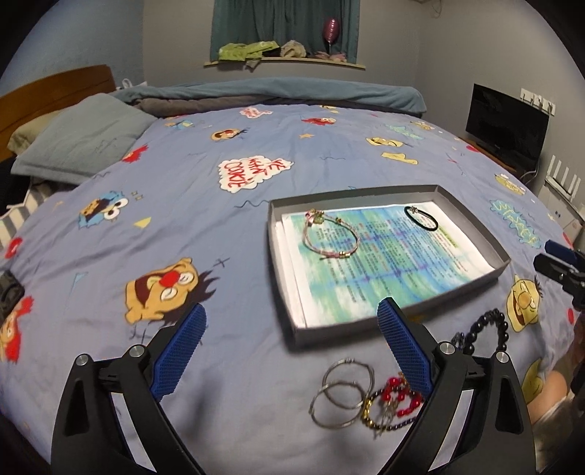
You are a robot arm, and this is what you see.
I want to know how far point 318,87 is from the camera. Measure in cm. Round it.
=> ~100 cm
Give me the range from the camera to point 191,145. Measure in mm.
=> ~553 mm
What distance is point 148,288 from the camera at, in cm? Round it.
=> ~21 cm
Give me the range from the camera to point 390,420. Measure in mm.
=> ~141 mm
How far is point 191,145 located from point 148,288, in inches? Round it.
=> ~19 in
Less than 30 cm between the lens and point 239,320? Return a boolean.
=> true
